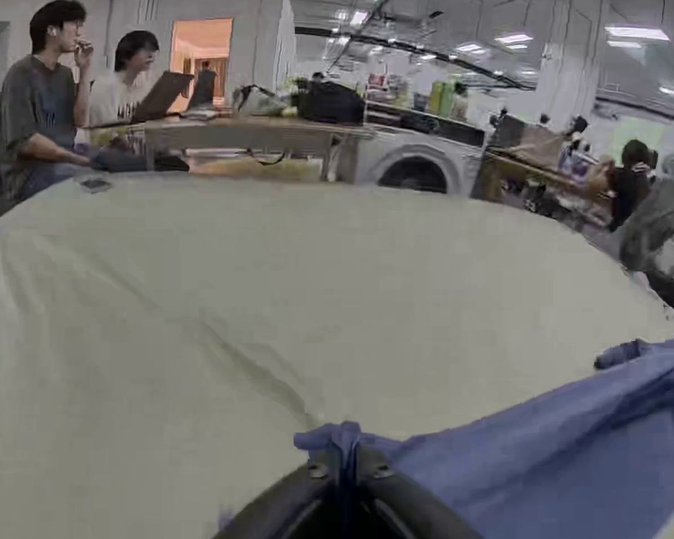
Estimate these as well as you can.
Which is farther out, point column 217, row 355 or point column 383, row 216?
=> point column 383, row 216
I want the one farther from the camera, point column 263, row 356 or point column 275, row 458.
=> point column 263, row 356
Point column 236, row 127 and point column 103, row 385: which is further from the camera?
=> point column 236, row 127
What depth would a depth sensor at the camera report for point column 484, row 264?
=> 62.0 cm
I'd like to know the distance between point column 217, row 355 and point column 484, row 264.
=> 54.3 cm
